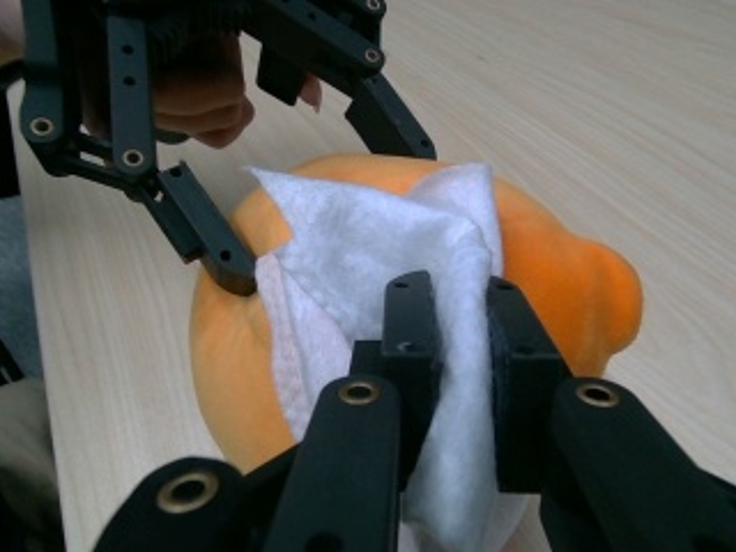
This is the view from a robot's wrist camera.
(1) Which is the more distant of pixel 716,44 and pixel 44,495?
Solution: Pixel 716,44
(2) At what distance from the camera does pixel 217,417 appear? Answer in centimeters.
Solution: Around 12 cm
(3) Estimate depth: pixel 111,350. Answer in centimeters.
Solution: Around 24 cm
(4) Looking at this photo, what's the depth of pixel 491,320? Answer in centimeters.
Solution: Around 9 cm
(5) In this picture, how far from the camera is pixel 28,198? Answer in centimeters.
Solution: Around 33 cm
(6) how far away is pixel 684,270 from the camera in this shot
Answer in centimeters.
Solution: Around 23 cm
